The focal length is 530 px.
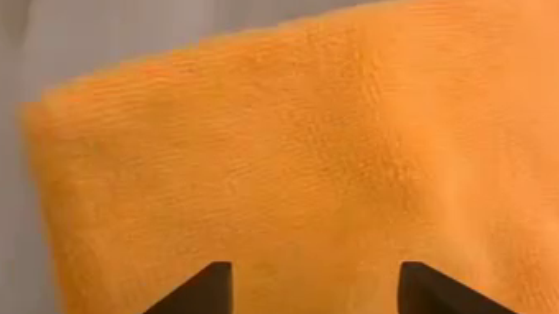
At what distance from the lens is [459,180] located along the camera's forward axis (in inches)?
5.50

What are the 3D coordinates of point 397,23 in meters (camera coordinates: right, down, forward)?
(0.032, -0.036, 0.149)

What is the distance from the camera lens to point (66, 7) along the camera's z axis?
14.0 cm

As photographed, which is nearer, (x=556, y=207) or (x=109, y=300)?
(x=109, y=300)

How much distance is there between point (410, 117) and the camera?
0.140 meters

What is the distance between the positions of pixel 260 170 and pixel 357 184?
25mm

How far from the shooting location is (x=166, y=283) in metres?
0.118

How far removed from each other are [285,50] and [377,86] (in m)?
0.026

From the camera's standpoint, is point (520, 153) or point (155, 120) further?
point (520, 153)

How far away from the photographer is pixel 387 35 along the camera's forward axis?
5.77 inches

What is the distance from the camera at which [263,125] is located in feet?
0.435

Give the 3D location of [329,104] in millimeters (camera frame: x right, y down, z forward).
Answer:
(13, -13, 136)

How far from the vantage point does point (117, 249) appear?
0.117 meters

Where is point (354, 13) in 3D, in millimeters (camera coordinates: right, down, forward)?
(20, -39, 148)

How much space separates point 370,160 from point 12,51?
94 mm

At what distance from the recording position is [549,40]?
16.5 centimetres

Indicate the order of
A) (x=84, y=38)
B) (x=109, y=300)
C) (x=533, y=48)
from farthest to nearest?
(x=533, y=48) > (x=84, y=38) > (x=109, y=300)

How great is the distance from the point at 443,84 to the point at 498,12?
0.035 metres

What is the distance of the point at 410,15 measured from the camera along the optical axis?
0.496 ft

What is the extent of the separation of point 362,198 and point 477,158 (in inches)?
1.43

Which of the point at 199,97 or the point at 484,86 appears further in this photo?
the point at 484,86

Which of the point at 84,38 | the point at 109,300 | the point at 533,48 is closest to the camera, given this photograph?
the point at 109,300
